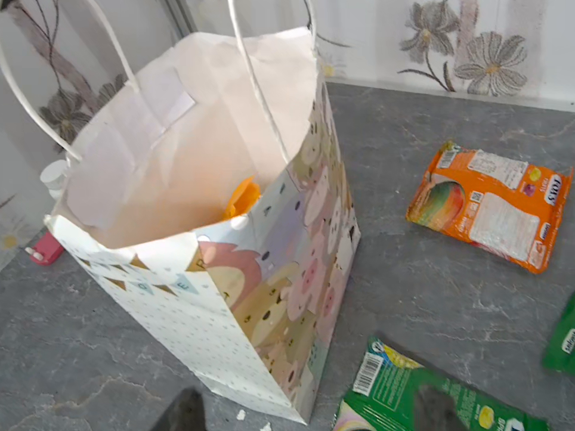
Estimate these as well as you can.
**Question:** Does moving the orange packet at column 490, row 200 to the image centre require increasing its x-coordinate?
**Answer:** no

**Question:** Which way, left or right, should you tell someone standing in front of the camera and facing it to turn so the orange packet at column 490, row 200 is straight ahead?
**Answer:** left

